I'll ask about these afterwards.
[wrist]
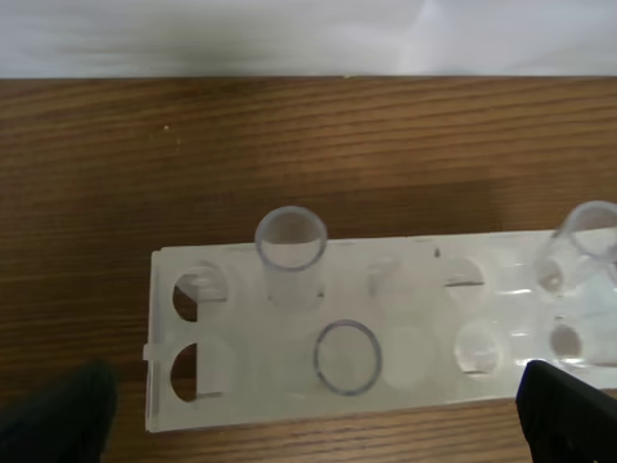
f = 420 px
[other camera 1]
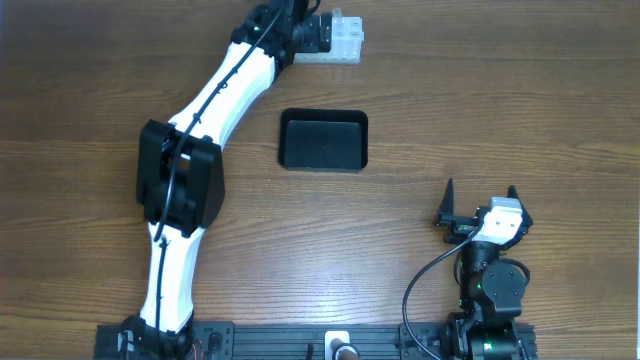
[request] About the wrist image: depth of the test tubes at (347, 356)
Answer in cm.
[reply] Looking through the camera, the test tubes at (347, 356) is about 13.3 cm away.
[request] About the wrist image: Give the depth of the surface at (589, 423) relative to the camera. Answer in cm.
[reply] The camera is separated from the surface at (589, 423) by 7.0 cm.
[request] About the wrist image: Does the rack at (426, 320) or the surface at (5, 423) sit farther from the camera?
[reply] Between the rack at (426, 320) and the surface at (5, 423), the greater distance from the camera belongs to the rack at (426, 320).
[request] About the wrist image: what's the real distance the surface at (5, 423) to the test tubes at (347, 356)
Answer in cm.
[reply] The direct distance between the surface at (5, 423) and the test tubes at (347, 356) works out to 9.0 cm.
